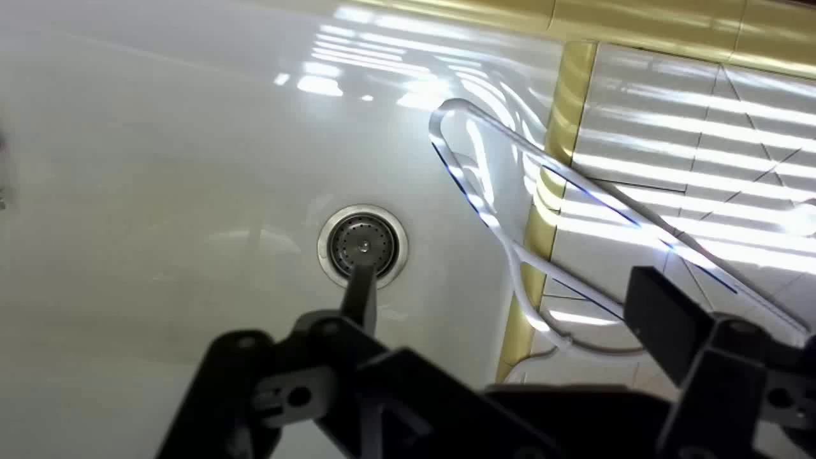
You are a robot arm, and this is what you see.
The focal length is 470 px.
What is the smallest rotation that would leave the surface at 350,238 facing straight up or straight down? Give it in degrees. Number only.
1
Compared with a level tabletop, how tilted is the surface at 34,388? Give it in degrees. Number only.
1
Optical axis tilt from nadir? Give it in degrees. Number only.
13
